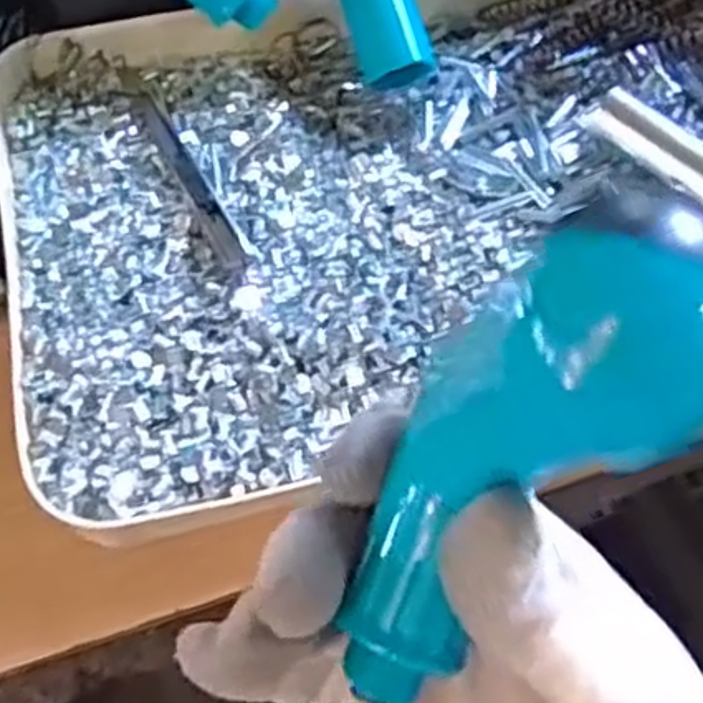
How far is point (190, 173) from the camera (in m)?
0.400
